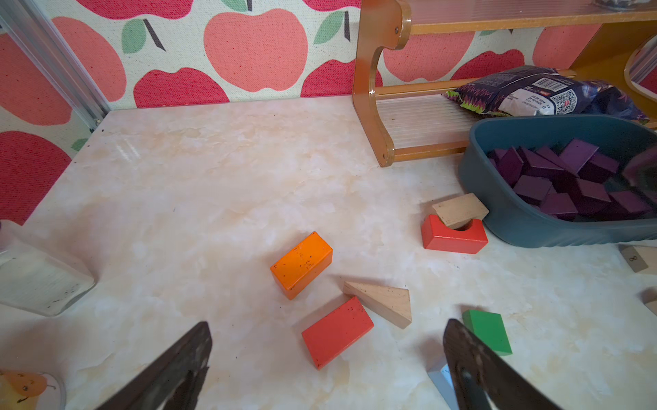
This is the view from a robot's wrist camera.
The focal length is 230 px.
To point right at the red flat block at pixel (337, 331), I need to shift 0.5 inches to the right and 4.0 inches down.
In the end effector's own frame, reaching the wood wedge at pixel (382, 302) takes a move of 2.1 inches to the right, 3.2 inches down and 3.3 inches forward.
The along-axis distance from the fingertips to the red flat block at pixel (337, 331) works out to 2.8 inches.
